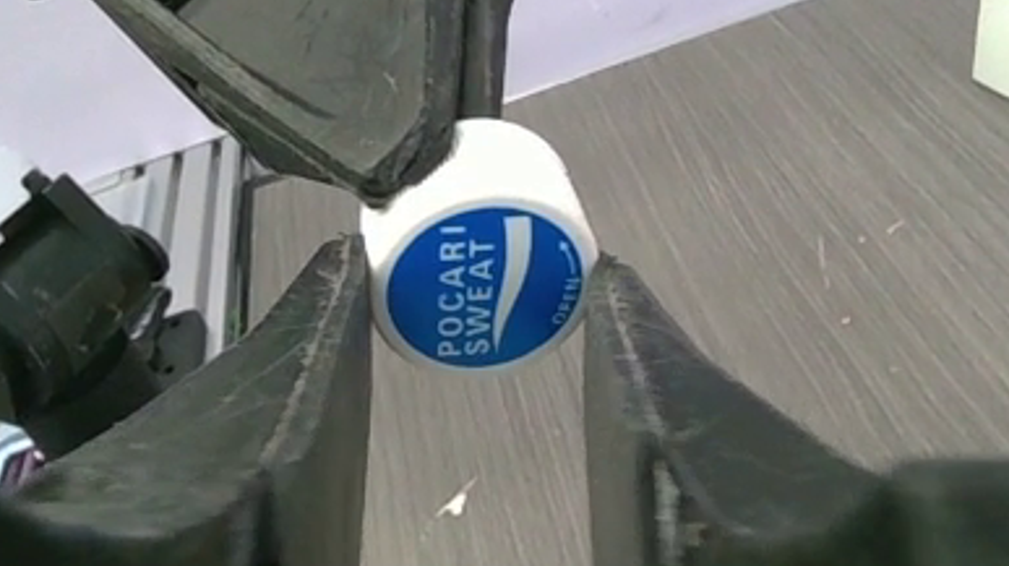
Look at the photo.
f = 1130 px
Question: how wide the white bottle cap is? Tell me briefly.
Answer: It measures about 3.0 centimeters.

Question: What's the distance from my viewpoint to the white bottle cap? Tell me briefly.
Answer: It's about 13.5 centimeters away.

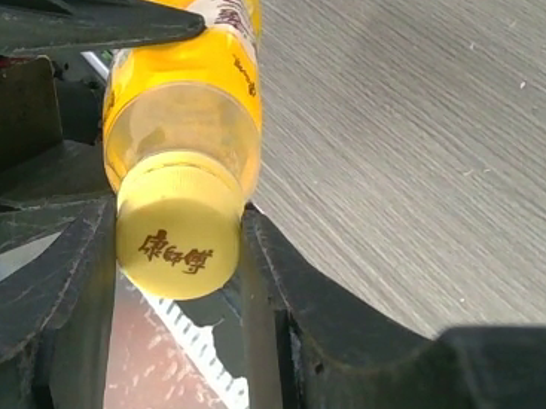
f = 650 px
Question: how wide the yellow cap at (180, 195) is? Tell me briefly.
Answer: It measures about 2.7 centimeters.

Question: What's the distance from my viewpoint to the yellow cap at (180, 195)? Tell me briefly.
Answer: It's about 13.9 centimeters away.

